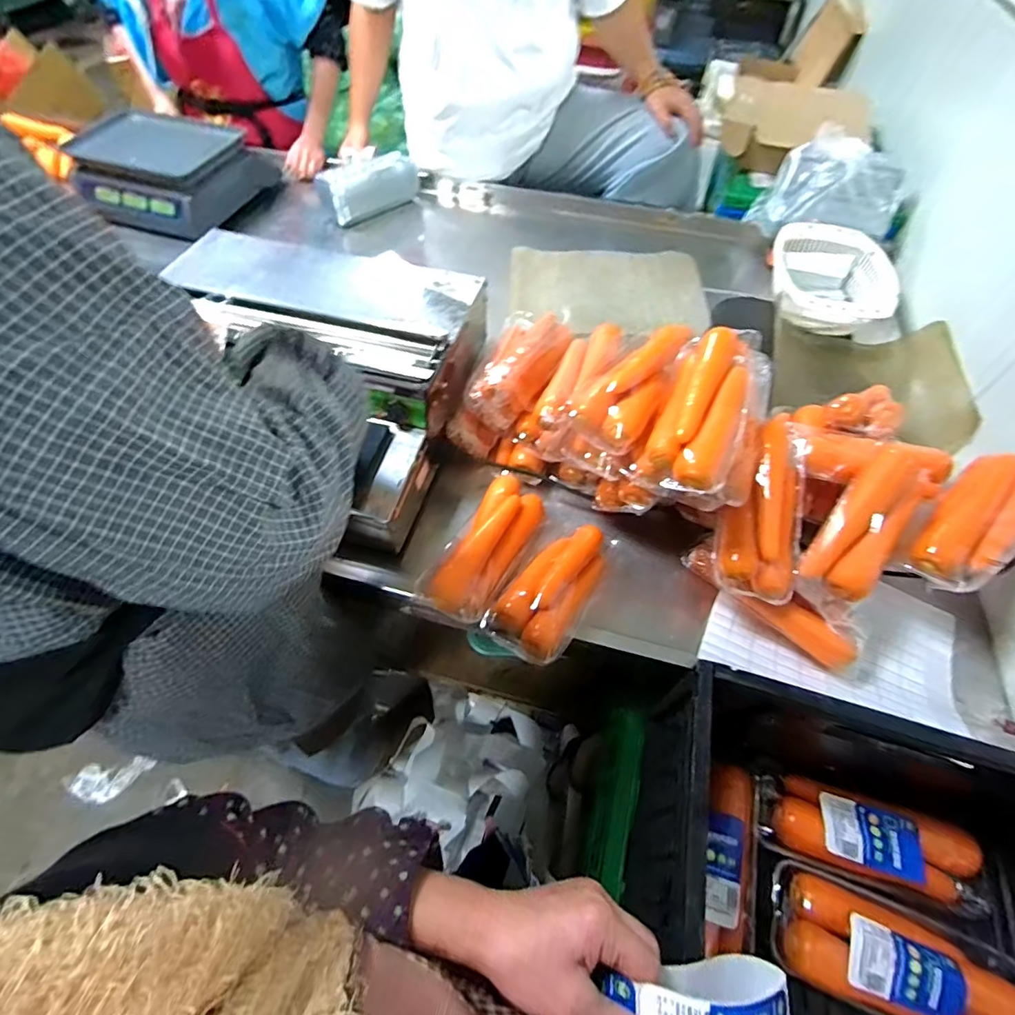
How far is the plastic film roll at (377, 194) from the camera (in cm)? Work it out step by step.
Endpoints: (330, 201), (416, 166)
Physical size ≈ 21.7 cm
Size in pixels = √((416 − 330)² + (201 − 166)²) = 93 px
Focal length ≈ 500 px
Depth = focal length × physical size / size in pixels = 500 × 21.7 / 93 = 116.7 cm
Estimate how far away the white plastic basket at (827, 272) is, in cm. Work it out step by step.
Endpoints: (771, 280), (899, 281)
Physical size ≈ 25.3 cm
Size in pixels = √((899 − 771)² + (281 − 280)²) = 128 px
Depth = focal length × physical size / size in pixels = 500 × 25.3 / 128 = 98.8 cm
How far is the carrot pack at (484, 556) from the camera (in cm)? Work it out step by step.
Endpoints: (518, 479), (435, 608)
Physical size ≈ 20.2 cm
Size in pixels = √((518 − 435)² + (608 − 479)²) = 153 px
Depth = focal length × physical size / size in pixels = 500 × 20.2 / 153 = 66.0 cm
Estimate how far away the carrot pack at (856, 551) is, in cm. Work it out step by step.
Endpoints: (909, 449), (815, 610)
Physical size ≈ 23.0 cm
Size in pixels = √((909 − 815)² + (610 − 449)²) = 186 px
Depth = focal length × physical size / size in pixels = 500 × 23.0 / 186 = 61.8 cm
